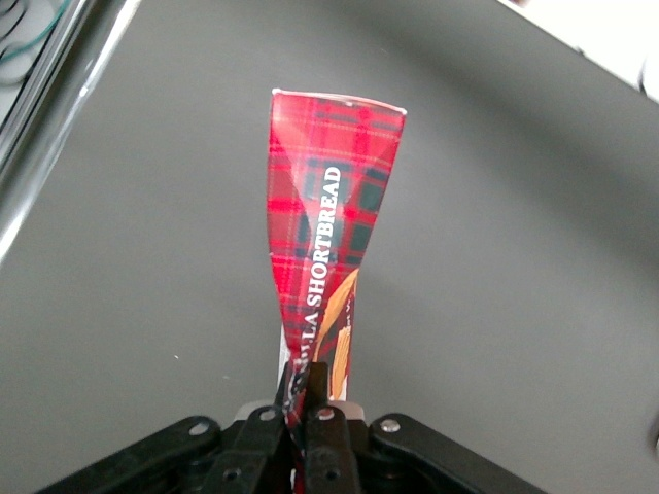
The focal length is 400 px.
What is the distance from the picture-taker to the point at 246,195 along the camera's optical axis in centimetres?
59.1

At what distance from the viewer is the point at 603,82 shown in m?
0.550

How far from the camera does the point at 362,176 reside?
0.401ft

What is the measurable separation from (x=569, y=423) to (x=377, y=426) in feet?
2.078

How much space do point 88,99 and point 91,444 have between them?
542 millimetres

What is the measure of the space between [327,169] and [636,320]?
0.650 meters

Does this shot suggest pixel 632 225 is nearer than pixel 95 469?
No

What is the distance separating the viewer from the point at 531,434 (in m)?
0.602

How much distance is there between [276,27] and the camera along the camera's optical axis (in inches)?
22.27

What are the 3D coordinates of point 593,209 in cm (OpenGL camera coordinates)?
(37.3, 6.1, -56.7)

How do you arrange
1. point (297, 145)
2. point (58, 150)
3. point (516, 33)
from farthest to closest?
point (58, 150) > point (516, 33) > point (297, 145)

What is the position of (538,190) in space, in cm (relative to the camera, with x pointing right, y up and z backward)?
(29.4, 8.8, -56.8)

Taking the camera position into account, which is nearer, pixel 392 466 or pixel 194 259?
pixel 392 466

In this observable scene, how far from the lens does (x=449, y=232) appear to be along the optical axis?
0.580 metres

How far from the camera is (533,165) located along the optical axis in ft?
1.855

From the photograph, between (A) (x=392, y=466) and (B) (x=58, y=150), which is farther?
(B) (x=58, y=150)

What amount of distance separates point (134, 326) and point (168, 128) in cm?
30.9

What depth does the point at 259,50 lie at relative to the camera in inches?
22.45

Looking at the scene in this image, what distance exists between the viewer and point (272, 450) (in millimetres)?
96

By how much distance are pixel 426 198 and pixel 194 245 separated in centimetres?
35.3

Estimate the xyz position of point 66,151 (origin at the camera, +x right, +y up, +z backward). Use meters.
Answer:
(-0.402, 0.152, -0.599)

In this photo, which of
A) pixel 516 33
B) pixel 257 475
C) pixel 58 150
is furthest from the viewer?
pixel 58 150

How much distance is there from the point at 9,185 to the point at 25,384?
316mm
